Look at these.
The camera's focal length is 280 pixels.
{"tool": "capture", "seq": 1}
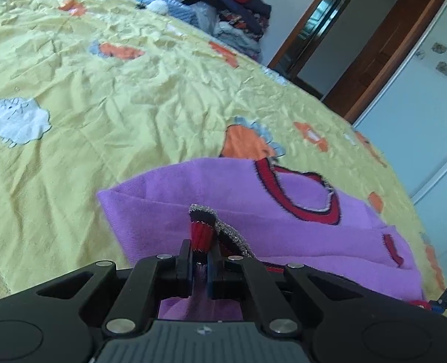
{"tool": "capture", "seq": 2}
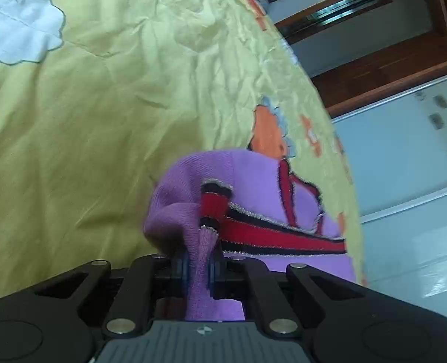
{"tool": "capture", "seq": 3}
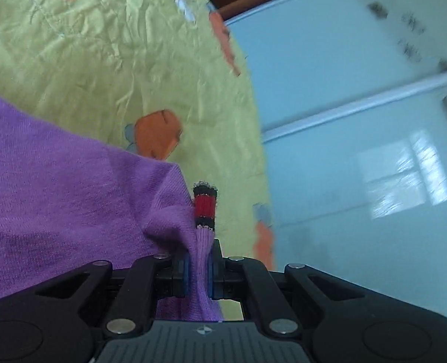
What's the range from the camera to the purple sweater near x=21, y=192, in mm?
~107 mm.
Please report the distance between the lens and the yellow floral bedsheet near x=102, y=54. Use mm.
~204 mm.
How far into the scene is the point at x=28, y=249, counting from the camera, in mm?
~100 mm.
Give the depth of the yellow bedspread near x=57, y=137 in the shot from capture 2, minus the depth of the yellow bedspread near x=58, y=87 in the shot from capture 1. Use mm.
-149 mm.
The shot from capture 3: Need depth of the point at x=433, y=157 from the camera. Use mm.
~619 mm.
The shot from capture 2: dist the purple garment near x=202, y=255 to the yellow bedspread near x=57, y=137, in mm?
~84 mm.
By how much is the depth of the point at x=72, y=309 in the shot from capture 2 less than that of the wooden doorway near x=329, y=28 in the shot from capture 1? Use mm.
3357 mm.
